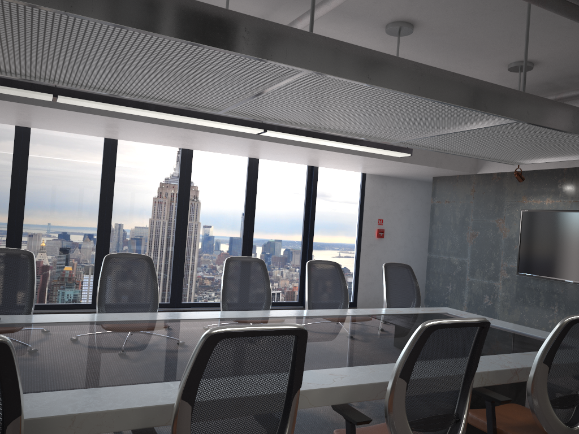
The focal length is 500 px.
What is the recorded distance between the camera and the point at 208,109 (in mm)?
3695

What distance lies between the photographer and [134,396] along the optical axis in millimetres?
2075

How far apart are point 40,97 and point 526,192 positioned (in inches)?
253

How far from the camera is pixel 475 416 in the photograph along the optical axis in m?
2.94

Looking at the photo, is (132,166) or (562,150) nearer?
(562,150)

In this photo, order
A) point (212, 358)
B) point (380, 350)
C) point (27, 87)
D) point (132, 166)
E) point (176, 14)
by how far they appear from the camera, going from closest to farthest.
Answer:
point (212, 358) < point (176, 14) < point (380, 350) < point (27, 87) < point (132, 166)

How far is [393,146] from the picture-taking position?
605 centimetres

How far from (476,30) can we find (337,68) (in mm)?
2499

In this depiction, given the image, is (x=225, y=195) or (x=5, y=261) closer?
(x=5, y=261)

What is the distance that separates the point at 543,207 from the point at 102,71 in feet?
20.7

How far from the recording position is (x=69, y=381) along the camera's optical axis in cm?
220

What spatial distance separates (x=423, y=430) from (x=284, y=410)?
0.71 metres

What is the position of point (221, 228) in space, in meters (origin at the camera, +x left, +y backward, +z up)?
(1.11, -8.24, -0.19)

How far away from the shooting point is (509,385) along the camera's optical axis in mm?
3895

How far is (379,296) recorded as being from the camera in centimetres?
965

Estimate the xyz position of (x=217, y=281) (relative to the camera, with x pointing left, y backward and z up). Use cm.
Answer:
(118, -822, -105)

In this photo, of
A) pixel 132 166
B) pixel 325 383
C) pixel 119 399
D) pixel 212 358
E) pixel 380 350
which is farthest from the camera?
pixel 132 166

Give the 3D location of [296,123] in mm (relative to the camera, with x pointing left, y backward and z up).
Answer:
(-52, -4016, 750)

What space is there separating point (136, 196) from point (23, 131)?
174cm

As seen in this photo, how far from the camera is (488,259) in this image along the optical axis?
7.86 m

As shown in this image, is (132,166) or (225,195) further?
(225,195)

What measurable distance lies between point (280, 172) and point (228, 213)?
3.91 ft

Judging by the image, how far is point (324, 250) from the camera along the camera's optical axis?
9091mm
